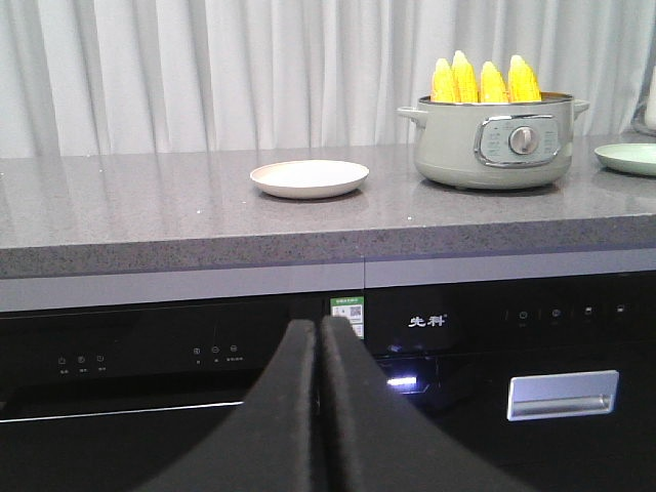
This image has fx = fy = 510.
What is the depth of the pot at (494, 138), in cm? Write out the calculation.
Actual size: about 12.4 cm
Edge pixels: (493, 103), (496, 188)
Size in the image = sqrt((496 - 493)^2 + (188 - 103)^2) = 85 px
Distance from the camera = focal length * actual size / size in the image = 510 * 12.4 / 85 = 74.4 cm
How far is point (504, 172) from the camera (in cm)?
74.5
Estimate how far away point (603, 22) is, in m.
1.20
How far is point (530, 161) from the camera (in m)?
0.74
